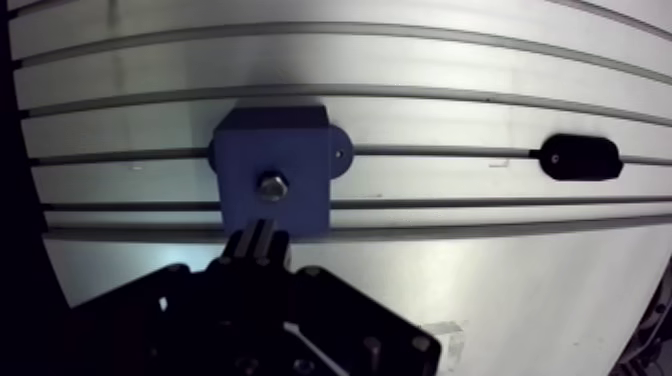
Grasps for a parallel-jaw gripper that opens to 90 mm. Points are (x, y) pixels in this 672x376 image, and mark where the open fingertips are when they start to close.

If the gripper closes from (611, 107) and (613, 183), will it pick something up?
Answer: No

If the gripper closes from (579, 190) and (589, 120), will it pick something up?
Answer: Yes

